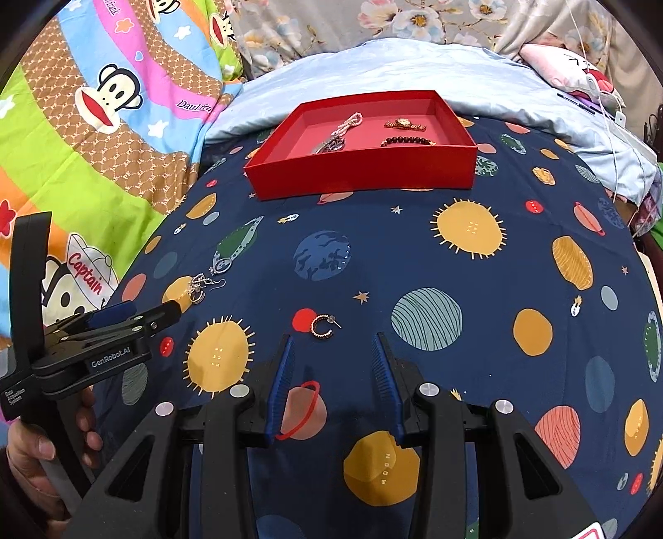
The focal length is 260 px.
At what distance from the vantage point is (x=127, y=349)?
109mm

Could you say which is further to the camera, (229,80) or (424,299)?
(229,80)

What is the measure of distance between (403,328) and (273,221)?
0.171m

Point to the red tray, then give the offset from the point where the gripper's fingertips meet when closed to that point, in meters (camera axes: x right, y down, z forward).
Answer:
[365,176], offset (0.031, -0.138, 0.110)

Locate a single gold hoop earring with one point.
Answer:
(324, 326)

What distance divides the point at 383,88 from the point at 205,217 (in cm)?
40.5

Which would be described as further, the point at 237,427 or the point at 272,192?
the point at 272,192

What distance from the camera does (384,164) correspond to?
0.734ft

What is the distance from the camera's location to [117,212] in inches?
12.86

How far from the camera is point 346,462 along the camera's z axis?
0.400 ft

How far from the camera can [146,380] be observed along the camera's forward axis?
7.02 inches

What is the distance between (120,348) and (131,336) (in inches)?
0.46

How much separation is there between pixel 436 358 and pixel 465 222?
126 mm

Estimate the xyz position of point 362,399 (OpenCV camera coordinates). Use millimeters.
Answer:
(18, 73, 143)

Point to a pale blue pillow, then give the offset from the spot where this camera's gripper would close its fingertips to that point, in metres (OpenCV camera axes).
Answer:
(414, 66), offset (0.236, -0.650, 0.396)

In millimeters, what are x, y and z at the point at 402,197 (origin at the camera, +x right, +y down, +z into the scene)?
(67, -79, 234)

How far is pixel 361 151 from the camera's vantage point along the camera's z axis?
8.50 inches

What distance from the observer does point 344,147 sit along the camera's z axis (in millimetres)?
326

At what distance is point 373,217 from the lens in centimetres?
22.8

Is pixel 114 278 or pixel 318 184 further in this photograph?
pixel 114 278
